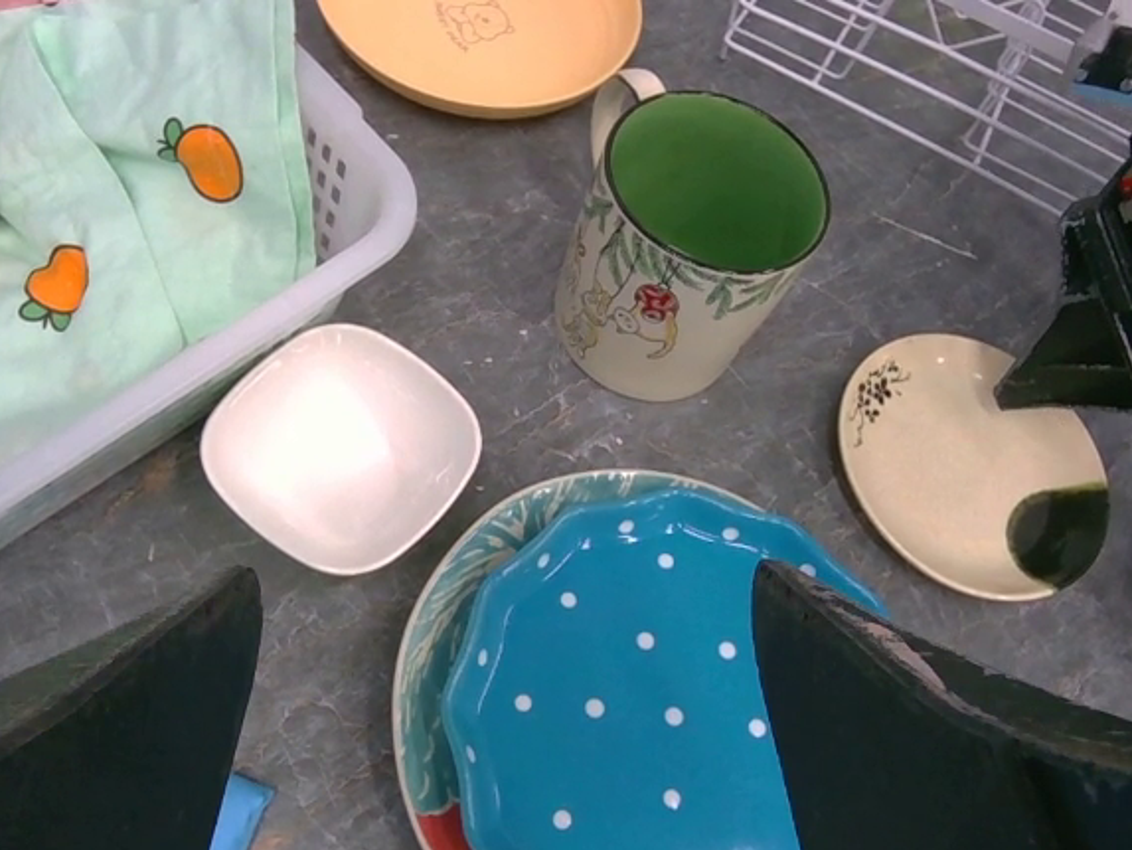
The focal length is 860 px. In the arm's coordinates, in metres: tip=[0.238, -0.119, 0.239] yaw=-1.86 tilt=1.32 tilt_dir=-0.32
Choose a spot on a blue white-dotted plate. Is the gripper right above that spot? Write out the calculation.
Blue white-dotted plate: pixel (631, 829)
Going straight down, the gripper lands at: (427, 746)
Error right in the image ≈ 0.079 m
Error up in the image ≈ -0.031 m
Image right, in the arm's axes = (cos(yaw), sin(yaw)) = (cos(-1.86), sin(-1.86)) = (-0.285, -0.958)
Image up, in the arm's axes = (-sin(yaw), cos(yaw)) = (0.958, -0.285)
Move = error right × image right + error up × image up = 0.079 × (-0.285, -0.958) + (-0.031) × (0.958, -0.285) = (-0.052, -0.067) m
Target = tip + move = (0.238, -0.119) + (-0.052, -0.067) = (0.186, -0.186) m
Length of the move = √((-0.052)² + (-0.067)²) = 0.085 m
Lined up (within 0.02 m)? 0.085 ≥ 0.02, so no
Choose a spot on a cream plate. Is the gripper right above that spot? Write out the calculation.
Cream plate: pixel (972, 475)
Going straight down, the gripper lands at: (427, 746)
Error right in the image ≈ 0.285 m
Error up in the image ≈ 0.145 m
Image right, in the arm's axes = (cos(yaw), sin(yaw)) = (cos(-1.86), sin(-1.86)) = (-0.285, -0.958)
Image up, in the arm's axes = (-sin(yaw), cos(yaw)) = (0.958, -0.285)
Move = error right × image right + error up × image up = 0.285 × (-0.285, -0.958) + 0.145 × (0.958, -0.285) = (0.058, -0.314) m
Target = tip + move = (0.238, -0.119) + (0.058, -0.314) = (0.296, -0.433) m
Length of the move = √(0.058² + (-0.314)²) = 0.319 m
Lined up (within 0.02 m)? 0.319 ≥ 0.02, so no
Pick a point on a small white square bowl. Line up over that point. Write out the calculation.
Small white square bowl: pixel (340, 445)
Going straight down, the gripper lands at: (427, 746)
Error right in the image ≈ -0.044 m
Error up in the image ≈ 0.130 m
Image right, in the arm's axes = (cos(yaw), sin(yaw)) = (cos(-1.86), sin(-1.86)) = (-0.285, -0.958)
Image up, in the arm's axes = (-sin(yaw), cos(yaw)) = (0.958, -0.285)
Move = error right × image right + error up × image up = -0.044 × (-0.285, -0.958) + 0.130 × (0.958, -0.285) = (0.137, 0.005) m
Target = tip + move = (0.238, -0.119) + (0.137, 0.005) = (0.375, -0.114) m
Length of the move = √(0.137² + 0.005²) = 0.137 m
Lined up before the move (within 0.02 m)? 0.137 ≥ 0.02, so no
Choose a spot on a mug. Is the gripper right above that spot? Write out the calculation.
Mug: pixel (706, 208)
Going straight down, the gripper lands at: (427, 746)
Error right in the image ≈ 0.126 m
Error up in the image ≈ 0.253 m
Image right, in the arm's axes = (cos(yaw), sin(yaw)) = (cos(-1.86), sin(-1.86)) = (-0.285, -0.958)
Image up, in the arm's axes = (-sin(yaw), cos(yaw)) = (0.958, -0.285)
Move = error right × image right + error up × image up = 0.126 × (-0.285, -0.958) + 0.253 × (0.958, -0.285) = (0.206, -0.193) m
Target = tip + move = (0.238, -0.119) + (0.206, -0.193) = (0.444, -0.312) m
Length of the move = √(0.206² + (-0.193)²) = 0.282 m
Lined up (within 0.02 m)? 0.282 ≥ 0.02, so no
